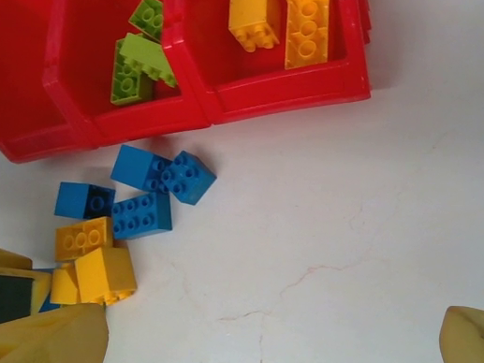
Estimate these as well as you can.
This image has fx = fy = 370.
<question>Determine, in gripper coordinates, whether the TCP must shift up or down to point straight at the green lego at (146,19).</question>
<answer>up</answer>
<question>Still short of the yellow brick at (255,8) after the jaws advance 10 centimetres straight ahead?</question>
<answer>yes</answer>
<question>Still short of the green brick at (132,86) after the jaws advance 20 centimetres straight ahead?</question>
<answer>yes</answer>
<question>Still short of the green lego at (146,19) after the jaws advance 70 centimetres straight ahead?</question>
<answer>no</answer>
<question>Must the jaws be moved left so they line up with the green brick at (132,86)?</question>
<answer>yes</answer>
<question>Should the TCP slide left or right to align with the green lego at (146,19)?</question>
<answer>left</answer>
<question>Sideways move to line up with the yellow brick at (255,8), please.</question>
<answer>14 millimetres to the left</answer>
